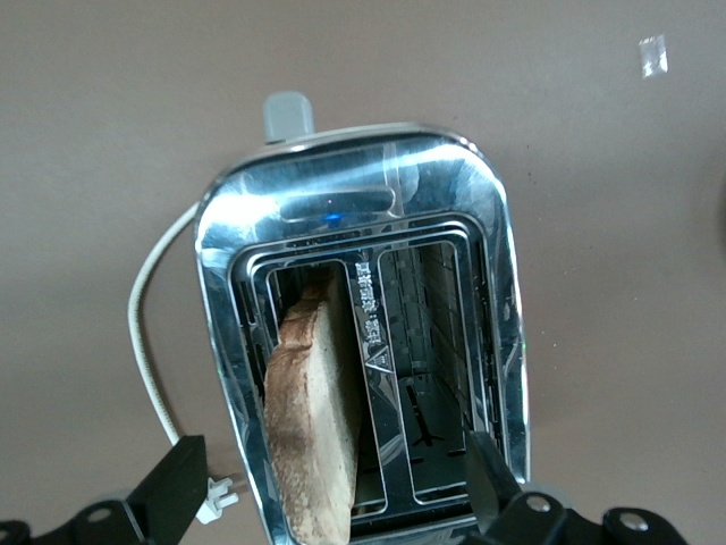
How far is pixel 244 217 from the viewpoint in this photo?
192 mm

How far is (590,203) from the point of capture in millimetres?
393

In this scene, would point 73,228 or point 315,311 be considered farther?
point 73,228

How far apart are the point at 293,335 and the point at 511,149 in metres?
0.273

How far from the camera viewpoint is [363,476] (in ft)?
0.767

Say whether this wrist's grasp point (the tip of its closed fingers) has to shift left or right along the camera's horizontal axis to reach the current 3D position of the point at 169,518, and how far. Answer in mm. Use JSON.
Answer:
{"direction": "left", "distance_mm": 45}

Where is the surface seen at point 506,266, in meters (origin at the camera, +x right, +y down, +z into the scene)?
(0.066, -0.005, 0.208)

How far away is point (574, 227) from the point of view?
39.6cm

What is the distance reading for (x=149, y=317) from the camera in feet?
1.249

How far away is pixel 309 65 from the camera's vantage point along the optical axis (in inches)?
13.73

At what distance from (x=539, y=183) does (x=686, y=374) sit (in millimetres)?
254

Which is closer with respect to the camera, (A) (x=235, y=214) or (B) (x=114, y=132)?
(A) (x=235, y=214)

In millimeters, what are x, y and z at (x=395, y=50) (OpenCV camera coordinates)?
(23, -182, 352)

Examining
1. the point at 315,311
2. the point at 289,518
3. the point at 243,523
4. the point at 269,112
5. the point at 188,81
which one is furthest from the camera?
the point at 243,523

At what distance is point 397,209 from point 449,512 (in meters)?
0.165

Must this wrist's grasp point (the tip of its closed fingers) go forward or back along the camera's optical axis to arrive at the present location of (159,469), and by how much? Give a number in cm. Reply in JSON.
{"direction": "back", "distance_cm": 3.9}

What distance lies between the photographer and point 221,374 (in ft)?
0.685

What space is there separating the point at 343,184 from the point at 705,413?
47.8 centimetres

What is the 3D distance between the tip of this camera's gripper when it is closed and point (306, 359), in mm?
36

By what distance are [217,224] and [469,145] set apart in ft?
0.383

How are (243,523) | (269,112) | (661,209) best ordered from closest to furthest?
(269,112) → (661,209) → (243,523)

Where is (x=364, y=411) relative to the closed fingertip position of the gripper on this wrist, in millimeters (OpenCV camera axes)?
(9, 12, 78)

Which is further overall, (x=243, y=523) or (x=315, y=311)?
(x=243, y=523)

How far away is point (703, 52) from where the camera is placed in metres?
0.373

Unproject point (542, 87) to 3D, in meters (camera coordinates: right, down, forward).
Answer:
(0.149, -0.160, 0.368)

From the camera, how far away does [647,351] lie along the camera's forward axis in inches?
16.89

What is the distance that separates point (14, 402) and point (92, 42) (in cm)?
31.3
